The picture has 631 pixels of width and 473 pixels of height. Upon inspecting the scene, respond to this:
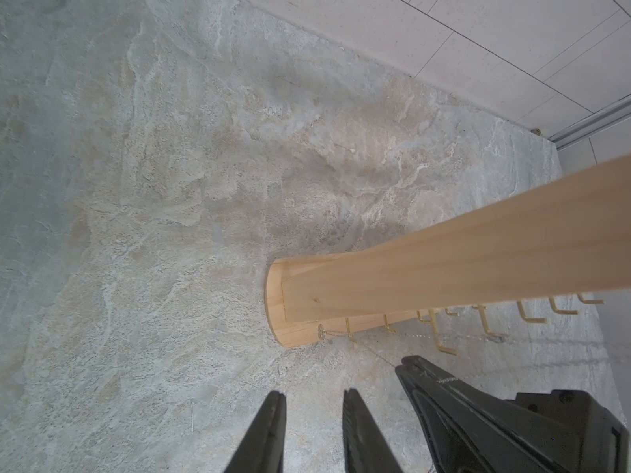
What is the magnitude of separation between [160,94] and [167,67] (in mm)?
33

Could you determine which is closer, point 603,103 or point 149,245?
point 149,245

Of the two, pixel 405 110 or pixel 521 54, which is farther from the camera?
pixel 521 54

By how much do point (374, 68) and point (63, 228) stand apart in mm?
442

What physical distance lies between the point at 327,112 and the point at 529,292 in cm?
34.2

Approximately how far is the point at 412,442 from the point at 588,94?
0.70 metres

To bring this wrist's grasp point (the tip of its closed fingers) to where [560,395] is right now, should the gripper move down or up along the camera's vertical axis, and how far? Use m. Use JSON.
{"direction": "down", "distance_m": 0.025}

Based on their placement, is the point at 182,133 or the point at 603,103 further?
the point at 603,103

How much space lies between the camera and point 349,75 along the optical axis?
40.4 cm

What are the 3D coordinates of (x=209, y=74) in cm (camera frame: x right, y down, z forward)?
(-12.0, -17.1, 30.8)

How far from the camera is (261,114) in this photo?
0.32m

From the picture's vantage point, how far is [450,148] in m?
0.47

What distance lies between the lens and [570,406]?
0.13 metres

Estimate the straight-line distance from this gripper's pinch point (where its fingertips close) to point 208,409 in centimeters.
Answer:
18.5

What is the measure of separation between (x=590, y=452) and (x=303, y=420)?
211 mm

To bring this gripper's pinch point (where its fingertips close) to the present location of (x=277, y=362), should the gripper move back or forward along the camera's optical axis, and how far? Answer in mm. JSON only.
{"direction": "forward", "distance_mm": 167}

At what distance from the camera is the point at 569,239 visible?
6.7 cm

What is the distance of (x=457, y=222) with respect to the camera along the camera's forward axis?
9.2 centimetres

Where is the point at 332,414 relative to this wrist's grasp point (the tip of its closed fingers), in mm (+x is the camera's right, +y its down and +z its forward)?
(18, 120, 177)

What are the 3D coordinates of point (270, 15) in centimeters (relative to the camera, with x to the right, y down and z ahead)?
(-6.0, -27.7, 36.8)

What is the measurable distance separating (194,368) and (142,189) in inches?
6.35

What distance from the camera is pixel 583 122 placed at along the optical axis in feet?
2.00

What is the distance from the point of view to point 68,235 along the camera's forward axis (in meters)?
0.22

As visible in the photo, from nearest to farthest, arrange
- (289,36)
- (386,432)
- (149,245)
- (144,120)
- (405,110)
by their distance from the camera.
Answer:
1. (149,245)
2. (144,120)
3. (386,432)
4. (289,36)
5. (405,110)

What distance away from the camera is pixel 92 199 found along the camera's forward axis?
23.1cm

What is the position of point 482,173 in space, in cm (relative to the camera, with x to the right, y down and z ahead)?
(30.5, -10.6, 48.8)

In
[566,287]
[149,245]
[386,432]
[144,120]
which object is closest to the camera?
[566,287]
